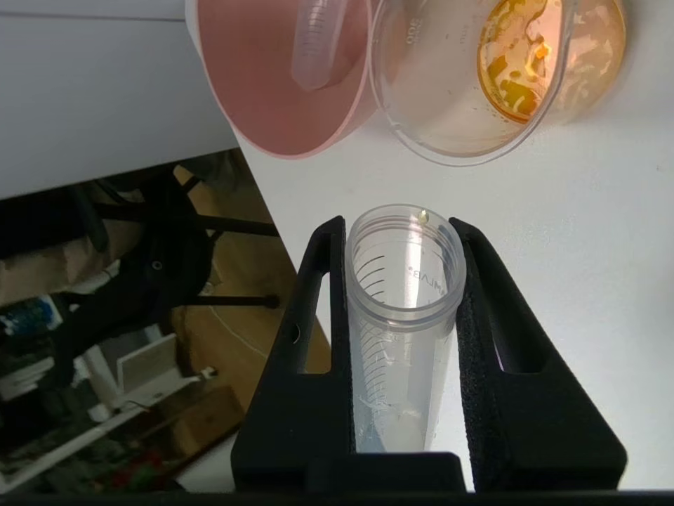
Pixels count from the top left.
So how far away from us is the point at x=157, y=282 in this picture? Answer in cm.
116.3 cm
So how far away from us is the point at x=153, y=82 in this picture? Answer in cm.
54.3 cm
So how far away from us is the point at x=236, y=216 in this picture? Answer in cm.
183.1 cm
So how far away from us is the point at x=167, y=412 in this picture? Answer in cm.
242.7 cm
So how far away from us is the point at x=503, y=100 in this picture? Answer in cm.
25.1 cm
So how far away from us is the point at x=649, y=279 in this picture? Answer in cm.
23.9 cm
